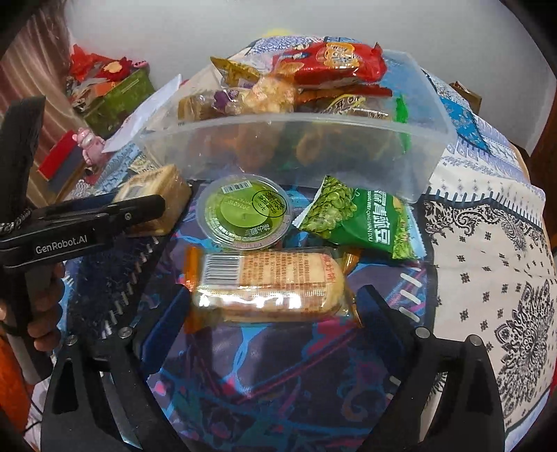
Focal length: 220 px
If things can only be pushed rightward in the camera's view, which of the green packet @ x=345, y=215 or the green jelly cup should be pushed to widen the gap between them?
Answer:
the green packet
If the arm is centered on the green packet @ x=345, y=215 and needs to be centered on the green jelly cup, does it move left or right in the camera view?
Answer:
left
